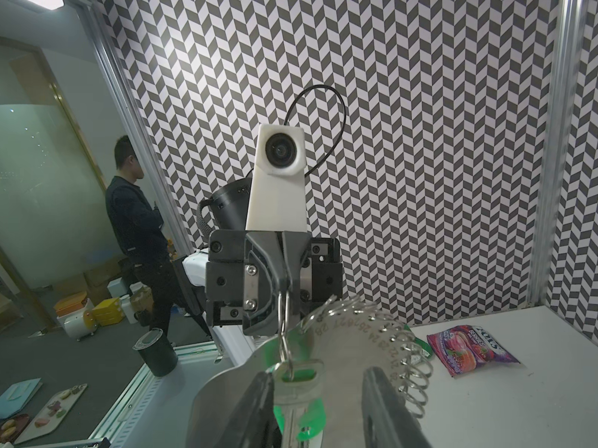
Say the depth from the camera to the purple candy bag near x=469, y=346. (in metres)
0.599
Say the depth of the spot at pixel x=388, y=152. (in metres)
0.602
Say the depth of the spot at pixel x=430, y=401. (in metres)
0.527
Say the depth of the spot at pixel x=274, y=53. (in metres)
0.547
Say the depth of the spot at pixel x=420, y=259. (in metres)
0.687
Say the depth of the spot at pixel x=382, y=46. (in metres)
0.535
